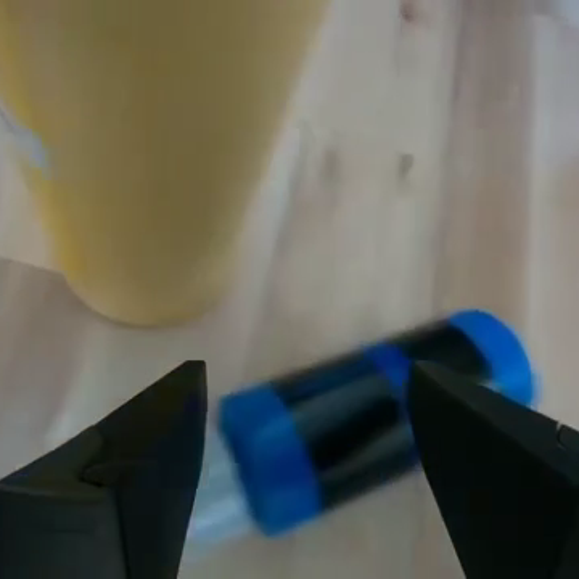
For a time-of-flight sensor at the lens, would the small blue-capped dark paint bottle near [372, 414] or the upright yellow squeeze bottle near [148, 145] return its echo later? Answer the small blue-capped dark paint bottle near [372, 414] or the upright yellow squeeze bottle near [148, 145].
the small blue-capped dark paint bottle
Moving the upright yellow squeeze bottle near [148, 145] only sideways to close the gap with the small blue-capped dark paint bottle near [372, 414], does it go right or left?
right
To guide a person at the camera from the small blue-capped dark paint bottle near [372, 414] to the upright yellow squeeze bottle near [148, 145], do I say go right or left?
left
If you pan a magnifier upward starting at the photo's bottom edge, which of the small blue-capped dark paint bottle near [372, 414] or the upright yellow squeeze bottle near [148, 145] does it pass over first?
the small blue-capped dark paint bottle
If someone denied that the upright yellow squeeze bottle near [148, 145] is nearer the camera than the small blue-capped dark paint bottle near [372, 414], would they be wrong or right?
wrong
